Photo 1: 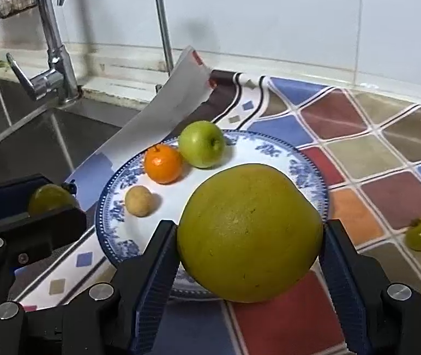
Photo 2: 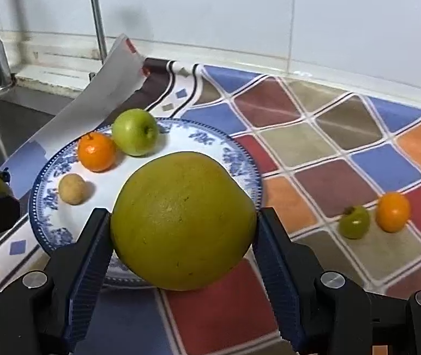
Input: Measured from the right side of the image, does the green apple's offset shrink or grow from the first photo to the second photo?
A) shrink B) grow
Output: B
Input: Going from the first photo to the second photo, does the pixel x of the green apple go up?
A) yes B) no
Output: B
